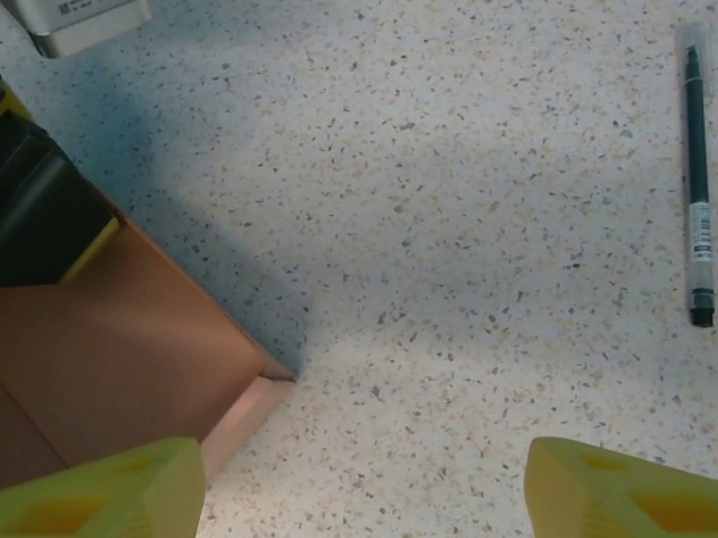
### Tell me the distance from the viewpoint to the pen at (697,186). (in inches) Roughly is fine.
Around 9 inches.

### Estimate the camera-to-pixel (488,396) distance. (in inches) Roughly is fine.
Roughly 8 inches.

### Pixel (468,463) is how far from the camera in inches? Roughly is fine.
It's roughly 8 inches from the lens.

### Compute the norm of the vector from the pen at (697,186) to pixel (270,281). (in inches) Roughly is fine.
Around 8 inches, point to point.

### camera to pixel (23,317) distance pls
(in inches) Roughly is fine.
I'd estimate 10 inches.

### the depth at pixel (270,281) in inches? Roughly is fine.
Depth: 10 inches.

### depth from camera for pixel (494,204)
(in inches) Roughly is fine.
About 9 inches.

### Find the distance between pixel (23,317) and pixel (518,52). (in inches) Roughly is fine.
Just about 11 inches.

